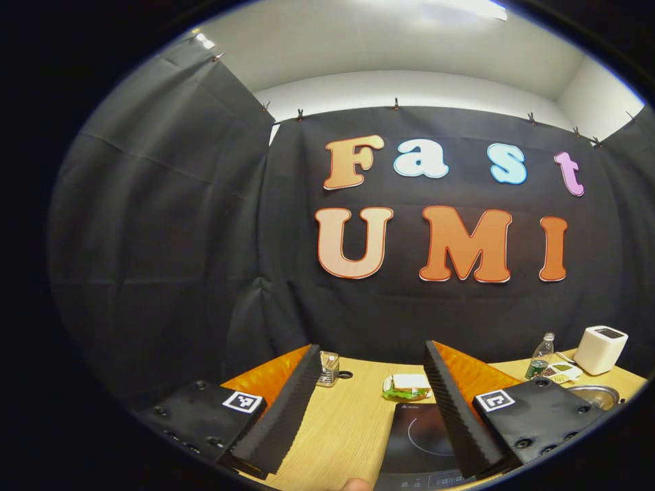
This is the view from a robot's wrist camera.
What's the distance from my viewpoint to the spot at pixel x=341, y=136?
947mm
The spot at pixel x=452, y=270 is how far from the camera?
667mm
Distance of the spot at pixel x=345, y=373 relative to the spot at pixel x=452, y=270?
542mm
distance camera the spot at pixel x=345, y=373
584mm
